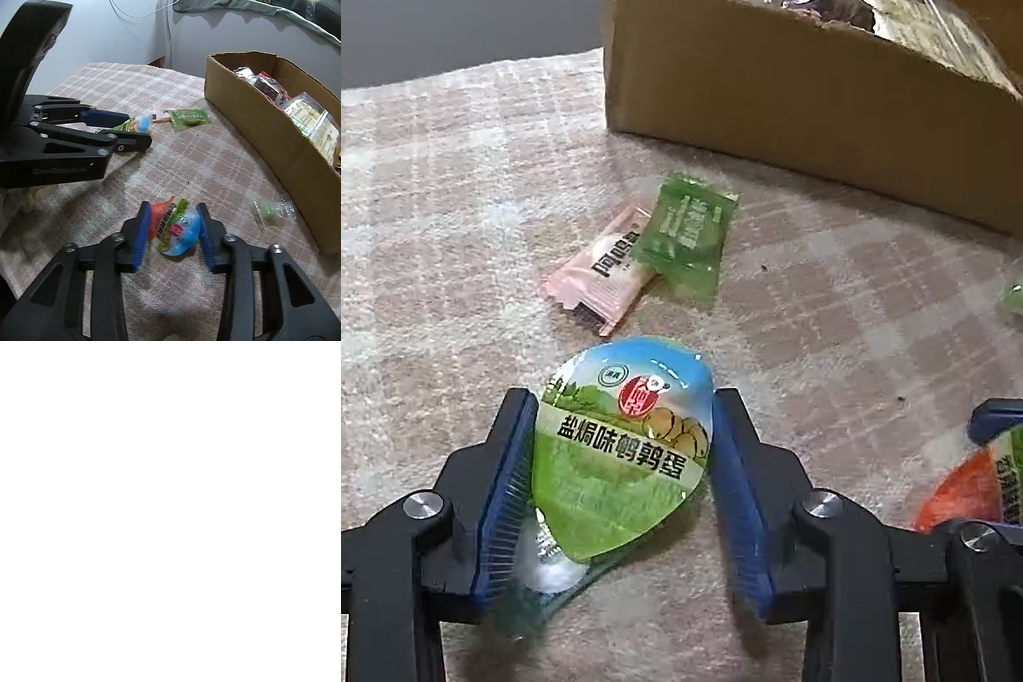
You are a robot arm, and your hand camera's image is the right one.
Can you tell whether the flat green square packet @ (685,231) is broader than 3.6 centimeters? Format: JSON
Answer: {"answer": false}
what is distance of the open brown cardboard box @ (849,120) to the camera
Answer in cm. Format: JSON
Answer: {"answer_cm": 15.8}
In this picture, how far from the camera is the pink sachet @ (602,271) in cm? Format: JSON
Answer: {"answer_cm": 14.7}
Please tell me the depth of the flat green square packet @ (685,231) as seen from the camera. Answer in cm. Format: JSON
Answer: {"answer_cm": 15.5}
